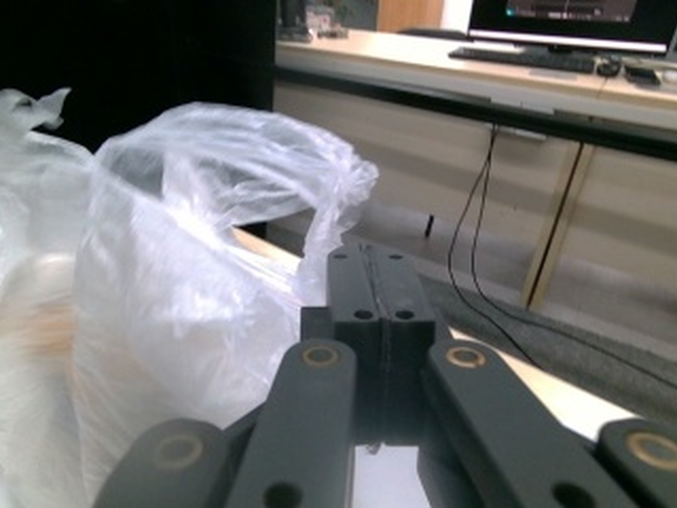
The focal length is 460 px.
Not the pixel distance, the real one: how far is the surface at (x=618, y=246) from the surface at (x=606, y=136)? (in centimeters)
60.0 centimeters
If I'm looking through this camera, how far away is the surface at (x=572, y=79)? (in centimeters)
129.7 centimeters
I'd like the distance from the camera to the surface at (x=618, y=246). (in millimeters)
1363 millimeters
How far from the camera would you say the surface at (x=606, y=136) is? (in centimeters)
88.9 centimeters
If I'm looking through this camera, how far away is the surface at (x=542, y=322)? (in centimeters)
157.2 centimeters
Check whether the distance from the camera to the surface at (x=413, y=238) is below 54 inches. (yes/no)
no
